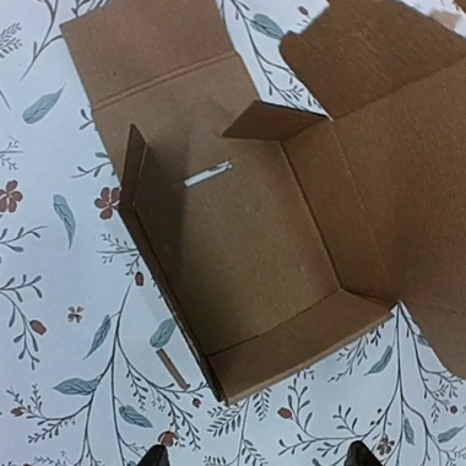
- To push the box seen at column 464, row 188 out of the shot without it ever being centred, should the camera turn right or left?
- left
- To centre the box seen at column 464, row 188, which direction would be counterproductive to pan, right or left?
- left
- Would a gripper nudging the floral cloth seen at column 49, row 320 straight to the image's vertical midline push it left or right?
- right
